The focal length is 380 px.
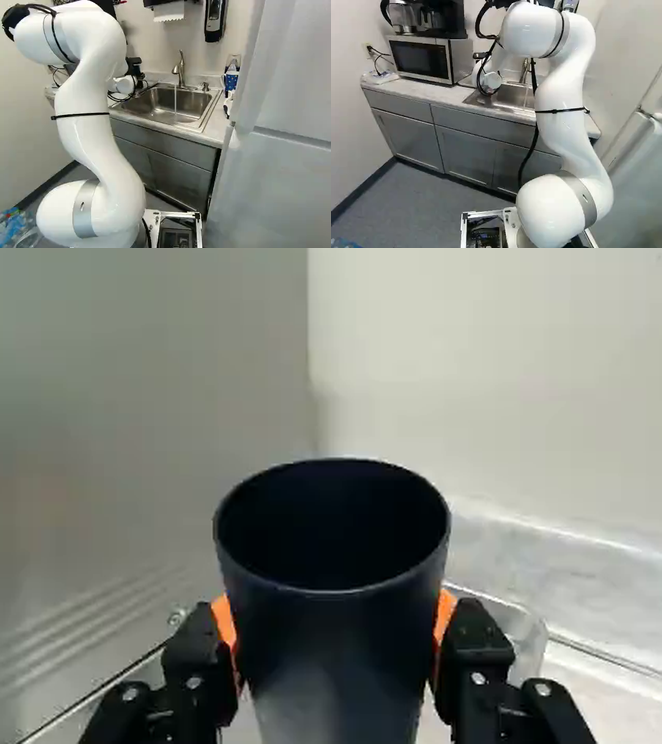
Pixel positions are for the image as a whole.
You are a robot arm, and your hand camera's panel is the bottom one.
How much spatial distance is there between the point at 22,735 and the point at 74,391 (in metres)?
0.194

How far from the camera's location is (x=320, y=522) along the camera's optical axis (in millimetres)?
174

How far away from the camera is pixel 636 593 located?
11.53 inches

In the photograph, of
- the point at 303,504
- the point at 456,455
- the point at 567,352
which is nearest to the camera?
the point at 303,504

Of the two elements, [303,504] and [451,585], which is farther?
[451,585]

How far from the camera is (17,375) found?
17.3cm

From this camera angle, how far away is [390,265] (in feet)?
1.145

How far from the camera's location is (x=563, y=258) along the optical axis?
28.0cm

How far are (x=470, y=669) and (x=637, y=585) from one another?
26.6 centimetres

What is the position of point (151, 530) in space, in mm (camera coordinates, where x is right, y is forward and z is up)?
(-119, 251, -23)

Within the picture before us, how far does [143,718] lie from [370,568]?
10.7cm

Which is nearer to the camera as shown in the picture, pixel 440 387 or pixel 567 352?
pixel 567 352

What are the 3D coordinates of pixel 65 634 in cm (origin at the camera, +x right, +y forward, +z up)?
(-15.4, 21.5, -8.1)

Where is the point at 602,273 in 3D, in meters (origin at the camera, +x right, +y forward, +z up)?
(0.192, 0.271, 0.157)

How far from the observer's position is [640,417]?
11.07 inches

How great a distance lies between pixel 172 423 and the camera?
0.246 m

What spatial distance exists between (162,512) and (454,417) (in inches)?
10.40

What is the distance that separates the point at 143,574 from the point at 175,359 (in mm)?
142

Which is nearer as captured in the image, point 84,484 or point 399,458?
point 84,484

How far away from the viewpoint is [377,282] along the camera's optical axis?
359 millimetres

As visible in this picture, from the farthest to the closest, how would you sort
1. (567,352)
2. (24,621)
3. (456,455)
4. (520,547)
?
(456,455), (520,547), (567,352), (24,621)

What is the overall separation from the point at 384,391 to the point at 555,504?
0.624ft

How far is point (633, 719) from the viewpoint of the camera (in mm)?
248
